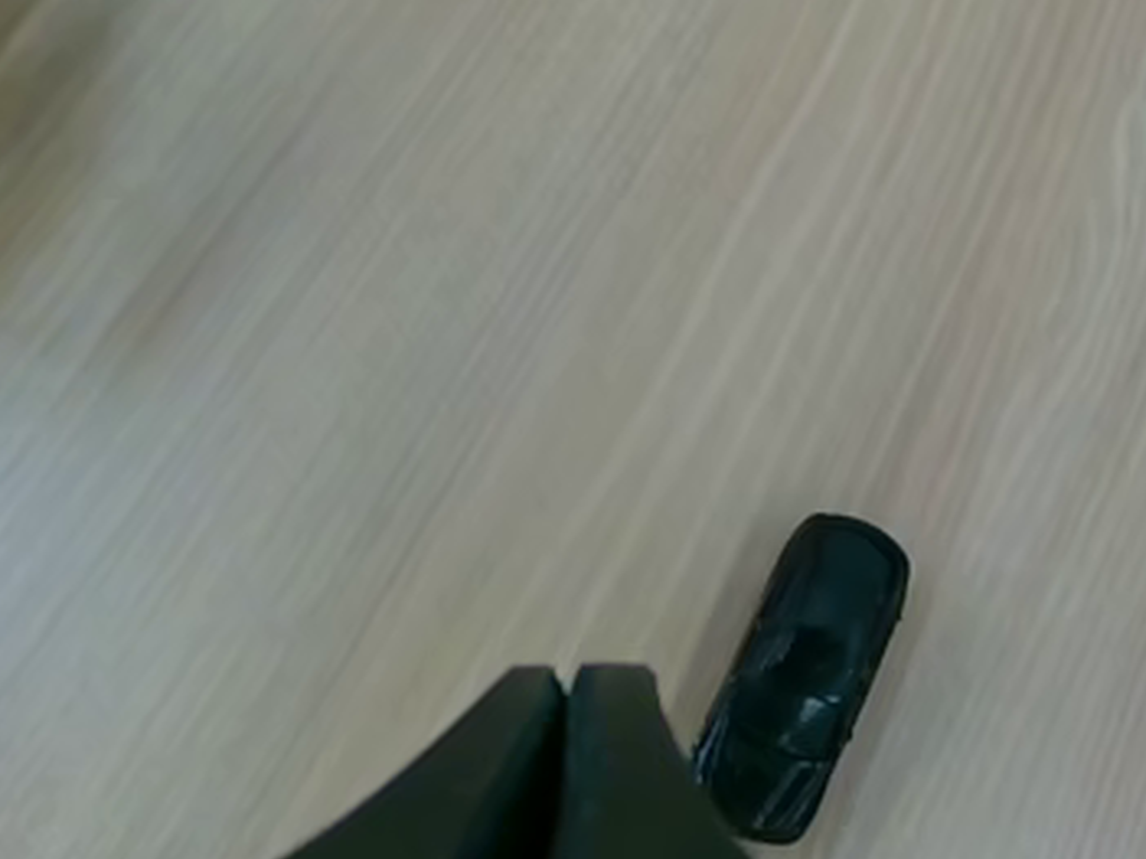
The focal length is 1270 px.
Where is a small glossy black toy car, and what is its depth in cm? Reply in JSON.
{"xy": [811, 658], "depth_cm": 25.7}
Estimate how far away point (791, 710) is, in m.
0.253
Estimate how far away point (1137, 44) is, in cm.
34.9
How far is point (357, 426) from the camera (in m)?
0.278
